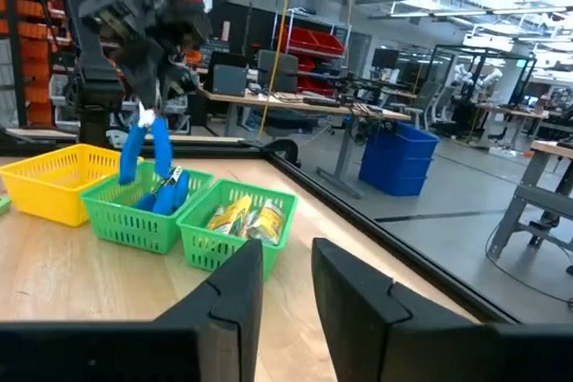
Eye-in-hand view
Left or right of the claw is the end green basket @ 143,229?
left
gripper pushed 16 cm where it points... still short of the end green basket @ 143,229?
yes
